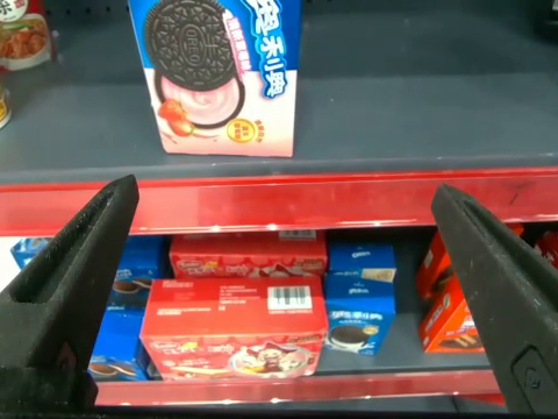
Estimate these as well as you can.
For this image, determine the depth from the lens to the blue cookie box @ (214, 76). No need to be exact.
Approximately 22 centimetres.
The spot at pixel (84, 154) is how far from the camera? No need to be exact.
26 centimetres.
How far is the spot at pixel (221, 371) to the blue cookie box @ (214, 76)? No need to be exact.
Estimated: 44 centimetres.
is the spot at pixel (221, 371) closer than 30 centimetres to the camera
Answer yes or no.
No.
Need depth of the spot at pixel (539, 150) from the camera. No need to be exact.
Depth: 29 centimetres.
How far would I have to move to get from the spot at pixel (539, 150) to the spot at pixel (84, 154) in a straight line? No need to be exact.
About 33 centimetres apart.
